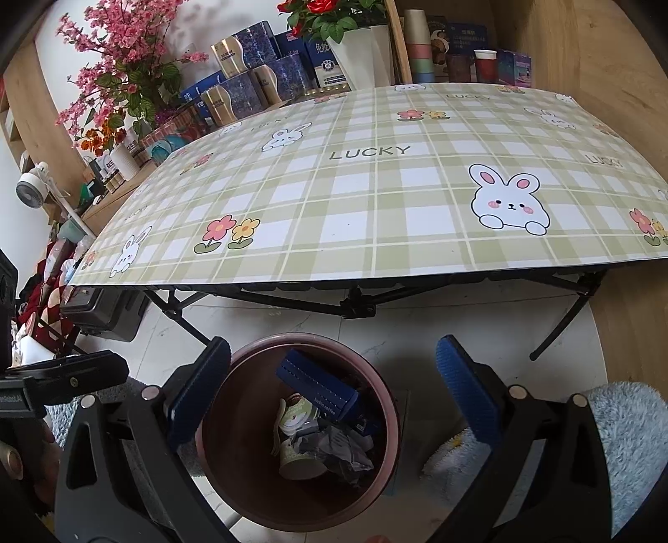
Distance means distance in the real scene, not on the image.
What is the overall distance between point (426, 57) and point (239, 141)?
0.52 metres

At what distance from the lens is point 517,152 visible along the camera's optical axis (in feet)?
0.71

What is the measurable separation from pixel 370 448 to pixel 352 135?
1.516 feet

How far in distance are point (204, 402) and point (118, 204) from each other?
1399mm

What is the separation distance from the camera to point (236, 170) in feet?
1.13

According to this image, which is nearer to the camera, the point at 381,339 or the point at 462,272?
the point at 462,272

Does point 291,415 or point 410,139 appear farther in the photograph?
point 291,415

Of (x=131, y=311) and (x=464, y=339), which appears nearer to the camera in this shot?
(x=464, y=339)

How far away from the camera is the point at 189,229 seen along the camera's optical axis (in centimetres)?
27.2

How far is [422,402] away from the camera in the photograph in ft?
1.68

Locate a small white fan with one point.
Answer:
(31, 188)

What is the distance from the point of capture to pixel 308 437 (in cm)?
31.5

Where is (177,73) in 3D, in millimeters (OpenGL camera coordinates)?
(-692, 852, -719)

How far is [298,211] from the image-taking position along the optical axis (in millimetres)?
228

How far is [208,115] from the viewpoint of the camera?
81.5cm

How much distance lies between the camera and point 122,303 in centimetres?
84.5

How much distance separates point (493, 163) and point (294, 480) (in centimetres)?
53.7

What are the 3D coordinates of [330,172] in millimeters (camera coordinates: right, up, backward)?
(-4, 102, -262)
